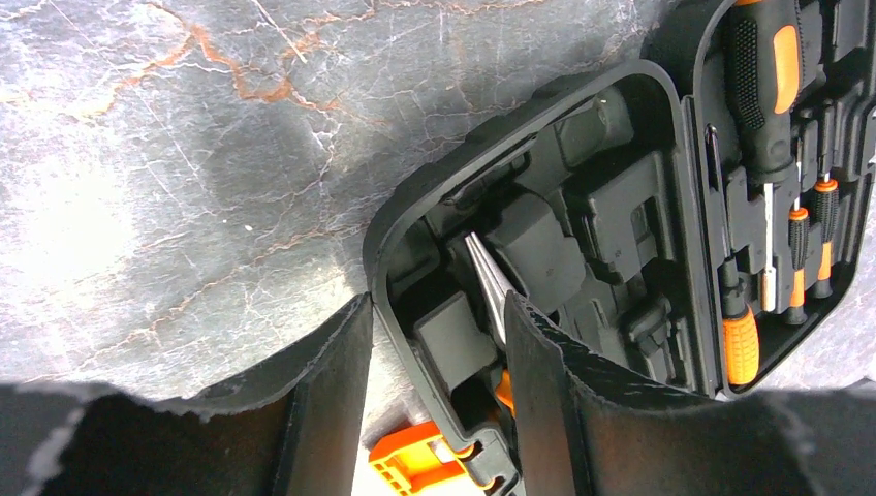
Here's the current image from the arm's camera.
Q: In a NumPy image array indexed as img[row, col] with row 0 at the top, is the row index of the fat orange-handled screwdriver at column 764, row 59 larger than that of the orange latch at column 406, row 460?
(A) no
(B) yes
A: A
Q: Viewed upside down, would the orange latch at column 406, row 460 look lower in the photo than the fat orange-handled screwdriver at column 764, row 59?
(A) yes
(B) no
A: B
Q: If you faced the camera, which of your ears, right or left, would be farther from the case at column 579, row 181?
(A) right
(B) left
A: A
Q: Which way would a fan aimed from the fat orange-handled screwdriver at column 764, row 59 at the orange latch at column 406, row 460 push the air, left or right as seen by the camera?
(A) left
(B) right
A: A
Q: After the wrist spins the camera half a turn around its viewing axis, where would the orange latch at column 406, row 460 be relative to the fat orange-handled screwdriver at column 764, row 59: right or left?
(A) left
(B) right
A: B
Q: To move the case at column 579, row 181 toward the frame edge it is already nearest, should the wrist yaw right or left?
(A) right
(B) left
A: B
